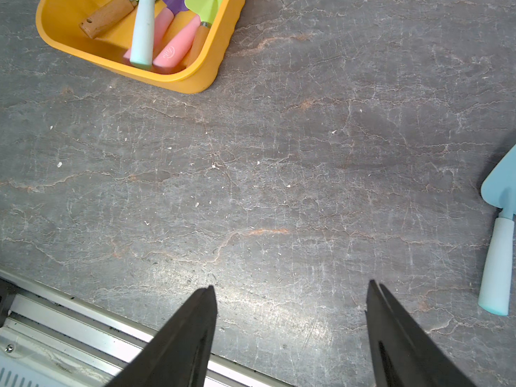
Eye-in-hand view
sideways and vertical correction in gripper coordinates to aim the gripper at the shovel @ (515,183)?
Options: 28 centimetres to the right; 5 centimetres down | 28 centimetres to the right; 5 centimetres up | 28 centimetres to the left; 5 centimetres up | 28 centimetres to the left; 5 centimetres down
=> 28 centimetres to the right; 5 centimetres down
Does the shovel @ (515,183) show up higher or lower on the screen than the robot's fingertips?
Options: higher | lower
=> higher
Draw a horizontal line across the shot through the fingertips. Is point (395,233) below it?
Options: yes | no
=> no
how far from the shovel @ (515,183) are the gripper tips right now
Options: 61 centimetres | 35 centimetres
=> 35 centimetres
